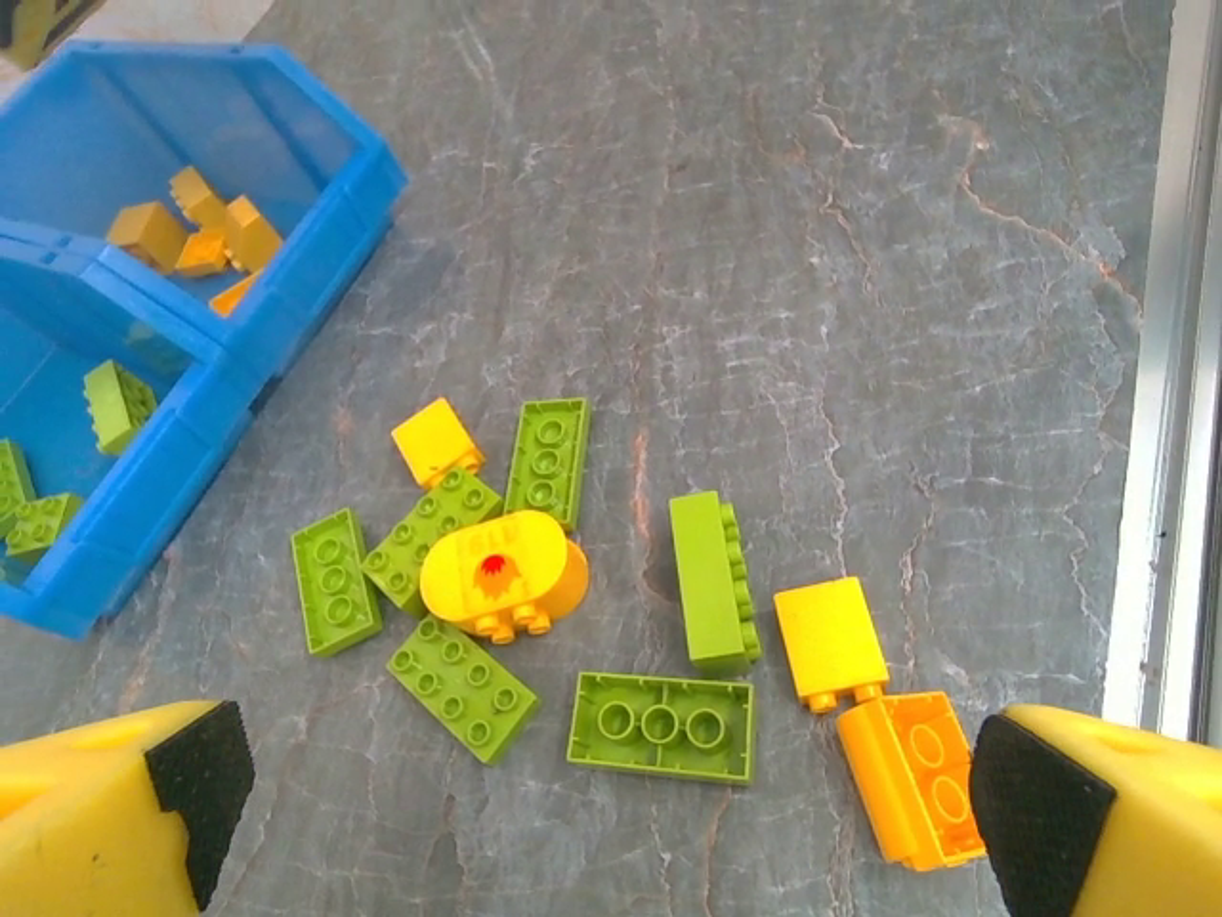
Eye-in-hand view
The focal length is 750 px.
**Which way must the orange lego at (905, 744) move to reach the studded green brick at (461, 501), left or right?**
Left.

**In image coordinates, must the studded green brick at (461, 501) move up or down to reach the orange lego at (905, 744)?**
Down.

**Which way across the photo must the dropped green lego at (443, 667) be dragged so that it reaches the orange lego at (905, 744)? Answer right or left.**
Right.

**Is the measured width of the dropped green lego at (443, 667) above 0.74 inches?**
Yes.

